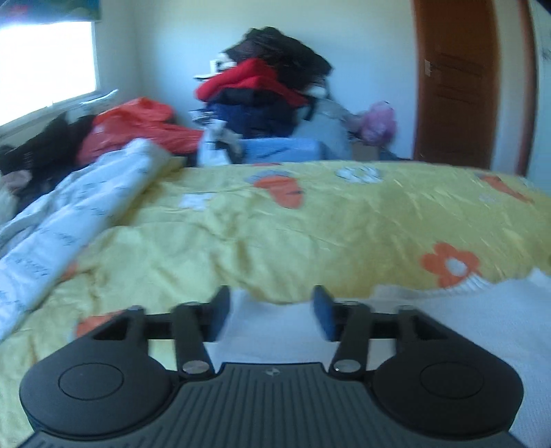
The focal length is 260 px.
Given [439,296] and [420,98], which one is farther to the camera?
[420,98]

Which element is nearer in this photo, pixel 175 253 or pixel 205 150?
pixel 175 253

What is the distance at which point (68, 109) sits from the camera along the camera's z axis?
1368mm

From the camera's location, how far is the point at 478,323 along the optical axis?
186 mm

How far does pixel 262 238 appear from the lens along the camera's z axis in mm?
345

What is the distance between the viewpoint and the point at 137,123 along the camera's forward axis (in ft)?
2.277

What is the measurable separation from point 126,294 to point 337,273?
0.250m

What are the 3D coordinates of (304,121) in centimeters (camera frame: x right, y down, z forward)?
(21.2, -70.9, 157.8)

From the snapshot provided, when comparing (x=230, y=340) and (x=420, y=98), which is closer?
(x=230, y=340)

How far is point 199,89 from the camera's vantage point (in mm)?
1547

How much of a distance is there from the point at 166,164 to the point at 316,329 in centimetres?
50.9

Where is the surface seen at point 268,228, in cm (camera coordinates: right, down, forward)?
(-0.5, -0.1, 36.3)

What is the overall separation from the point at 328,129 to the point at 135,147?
4.339 ft

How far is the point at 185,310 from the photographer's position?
0.310ft

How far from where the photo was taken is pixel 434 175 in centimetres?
50.0

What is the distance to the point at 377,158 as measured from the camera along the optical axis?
1.736 metres

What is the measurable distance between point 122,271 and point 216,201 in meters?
0.187
